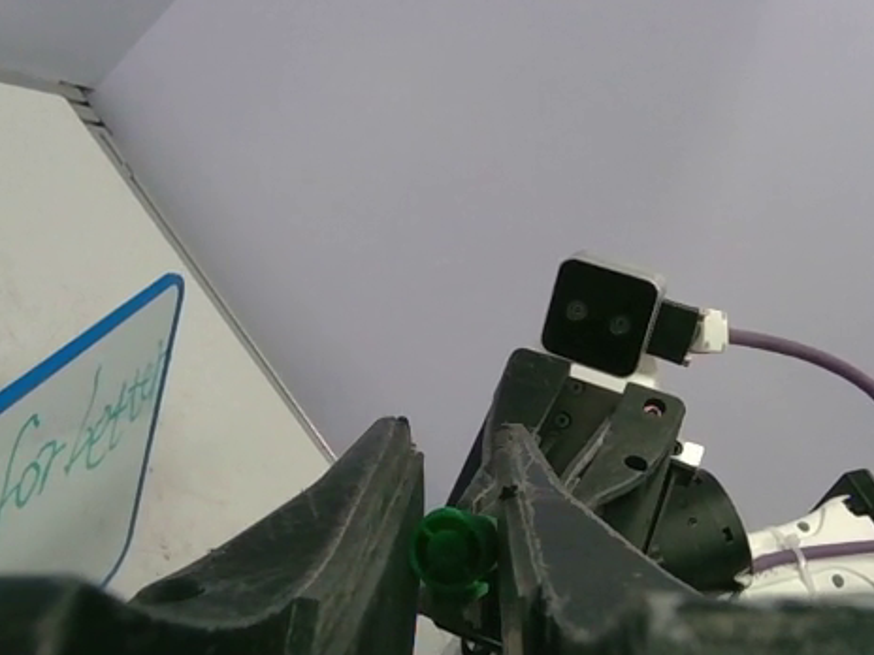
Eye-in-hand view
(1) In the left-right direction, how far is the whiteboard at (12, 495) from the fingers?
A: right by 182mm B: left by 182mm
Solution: B
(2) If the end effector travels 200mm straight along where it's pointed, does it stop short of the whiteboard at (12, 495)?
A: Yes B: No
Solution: B
